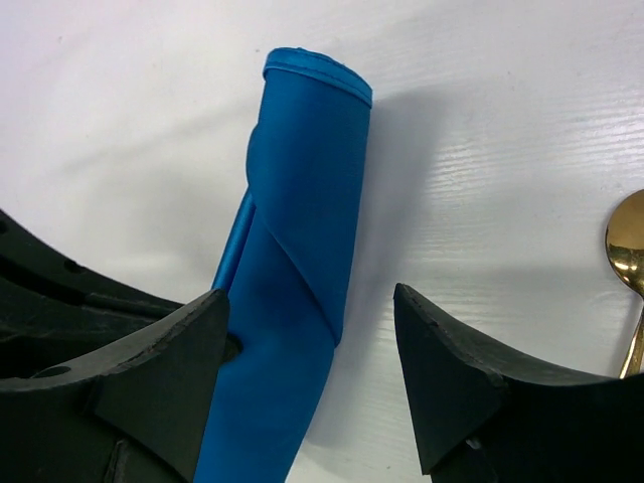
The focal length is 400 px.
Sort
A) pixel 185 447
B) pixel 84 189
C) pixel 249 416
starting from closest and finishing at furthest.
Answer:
pixel 185 447, pixel 249 416, pixel 84 189

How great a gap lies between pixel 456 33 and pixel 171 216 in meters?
0.251

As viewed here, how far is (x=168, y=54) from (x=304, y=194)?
0.217m

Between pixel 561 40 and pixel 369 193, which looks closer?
pixel 561 40

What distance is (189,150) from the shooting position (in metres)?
0.313

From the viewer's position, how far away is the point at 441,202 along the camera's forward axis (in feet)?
0.705

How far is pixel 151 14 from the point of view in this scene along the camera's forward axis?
31.6 cm

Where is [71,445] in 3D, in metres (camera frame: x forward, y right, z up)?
(0.059, -0.038, -0.030)

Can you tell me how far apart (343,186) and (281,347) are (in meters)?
0.086

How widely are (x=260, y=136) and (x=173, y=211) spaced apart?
7.36 inches

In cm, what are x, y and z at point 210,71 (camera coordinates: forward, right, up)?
(29.1, -8.3, 12.7)

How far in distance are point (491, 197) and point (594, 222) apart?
46 millimetres

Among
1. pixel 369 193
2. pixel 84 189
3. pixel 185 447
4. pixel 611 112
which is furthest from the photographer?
pixel 84 189

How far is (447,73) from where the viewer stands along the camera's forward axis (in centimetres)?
20.5

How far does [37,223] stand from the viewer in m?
0.463

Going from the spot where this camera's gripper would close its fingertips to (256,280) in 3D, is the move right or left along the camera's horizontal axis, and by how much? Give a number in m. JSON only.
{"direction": "left", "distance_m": 0.026}

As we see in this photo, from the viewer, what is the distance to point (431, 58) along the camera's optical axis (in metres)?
0.208

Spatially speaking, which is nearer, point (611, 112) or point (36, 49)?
point (611, 112)

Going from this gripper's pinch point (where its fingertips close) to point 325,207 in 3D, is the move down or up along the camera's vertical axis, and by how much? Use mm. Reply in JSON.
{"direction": "up", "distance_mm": 36}

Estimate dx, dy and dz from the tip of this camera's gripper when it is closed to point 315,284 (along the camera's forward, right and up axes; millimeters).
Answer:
(48, 1, 0)

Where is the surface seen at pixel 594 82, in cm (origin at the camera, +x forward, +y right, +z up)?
(17.3, 11.9, 7.2)

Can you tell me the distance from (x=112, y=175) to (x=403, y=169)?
0.287 metres

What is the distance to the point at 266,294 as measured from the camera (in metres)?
0.188

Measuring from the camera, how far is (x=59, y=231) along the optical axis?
17.27 inches

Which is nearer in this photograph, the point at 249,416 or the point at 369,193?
the point at 249,416

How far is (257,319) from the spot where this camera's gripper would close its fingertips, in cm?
5.1

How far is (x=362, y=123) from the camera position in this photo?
0.195 meters
